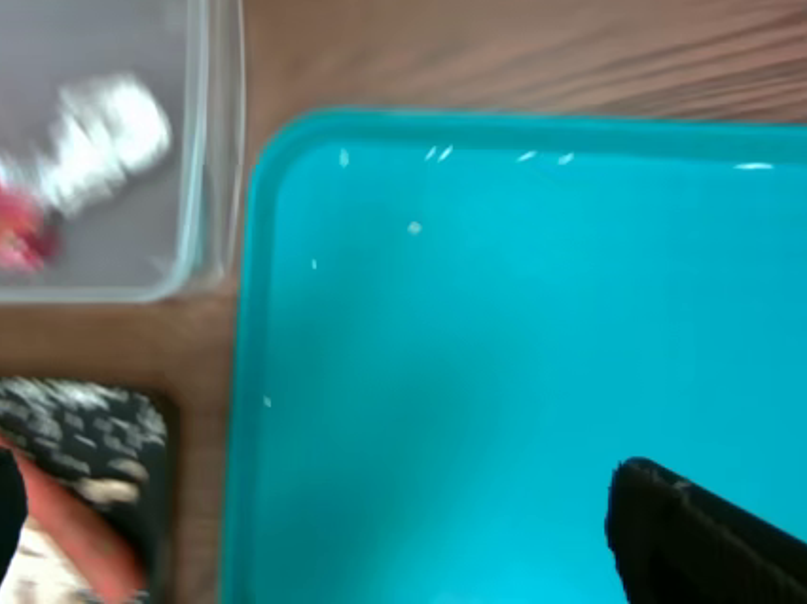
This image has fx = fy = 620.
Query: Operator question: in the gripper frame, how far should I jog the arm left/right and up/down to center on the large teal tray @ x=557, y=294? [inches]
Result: 5.0 inches to the right, 3.3 inches down
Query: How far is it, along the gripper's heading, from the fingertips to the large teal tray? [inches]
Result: 8.4 inches
